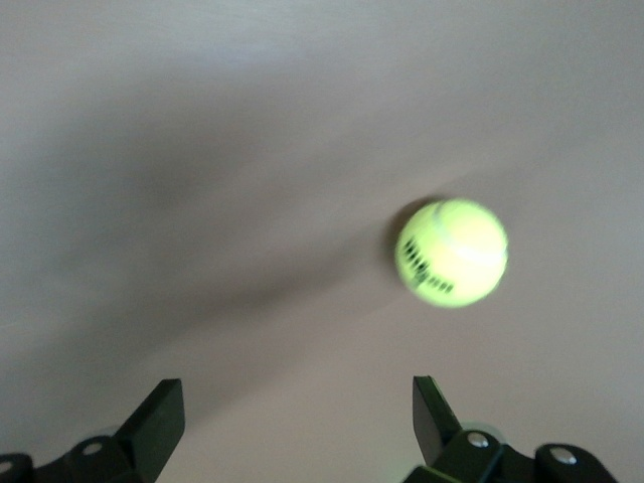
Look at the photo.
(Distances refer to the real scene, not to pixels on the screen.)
The distance from the spot at (x=306, y=257) to the spot at (x=431, y=428) is 16 cm.
Relative to the camera, the spot at (x=226, y=174) sits at a depth of 24 cm.
The spot at (x=306, y=257) and the spot at (x=560, y=282) differ in depth, and the closer of them is the spot at (x=306, y=257).
The spot at (x=549, y=409) is at a depth of 42 cm.
The estimated depth of the spot at (x=552, y=273) from the camera is 33 cm.
The spot at (x=552, y=273) and the spot at (x=226, y=174) are 28 cm apart.
